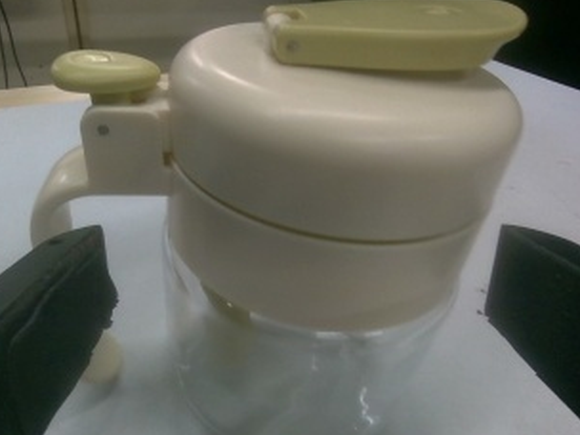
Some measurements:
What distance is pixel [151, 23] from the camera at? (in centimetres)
I'd estimate 134.9cm.
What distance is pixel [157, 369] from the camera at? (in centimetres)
I'd estimate 15.2cm.
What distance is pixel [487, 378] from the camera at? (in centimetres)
I'd estimate 17.3cm.
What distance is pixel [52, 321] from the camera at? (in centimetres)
I'd estimate 6.6cm.
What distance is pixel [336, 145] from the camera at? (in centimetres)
I'd estimate 6.4cm.
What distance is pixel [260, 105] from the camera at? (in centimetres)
I'd estimate 6.4cm.
